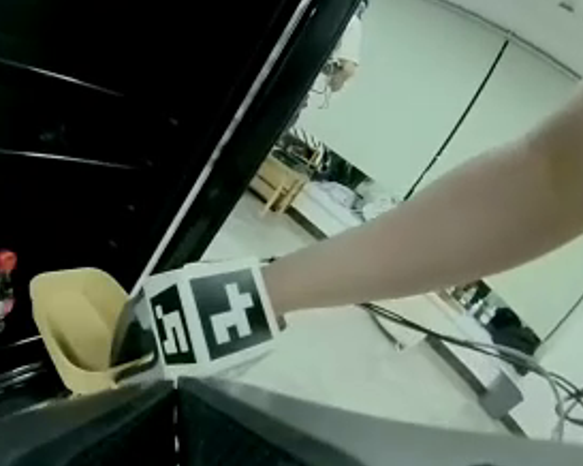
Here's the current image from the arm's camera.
### Tell me how far it is between the point at (321, 187) and the point at (11, 394). Use metres.
3.05 meters.

### depth from camera for the point at (306, 22)
Use metres.
0.35 meters.

### How far is it from the point at (440, 377) over to the point at (342, 161)? Use metres.
2.10 meters.

### Figure out the depth difference between the point at (440, 377) and the closer point at (11, 394)
Use metres.
2.01 meters.

